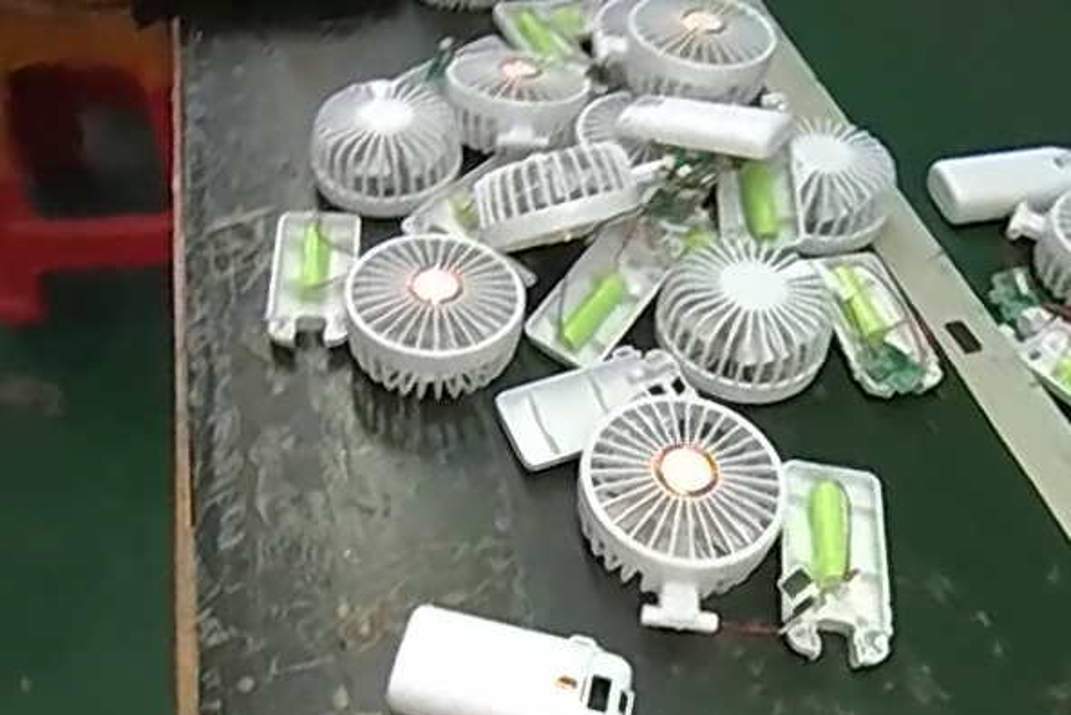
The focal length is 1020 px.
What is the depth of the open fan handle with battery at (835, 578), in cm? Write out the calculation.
Opposite edges: (852, 468), (852, 666)
Actual size ≈ 8.7 cm
Size in pixels = 666 - 468 = 198 px
Depth = focal length · actual size / size in pixels = 1020 · 8.7 / 198 = 44.8 cm
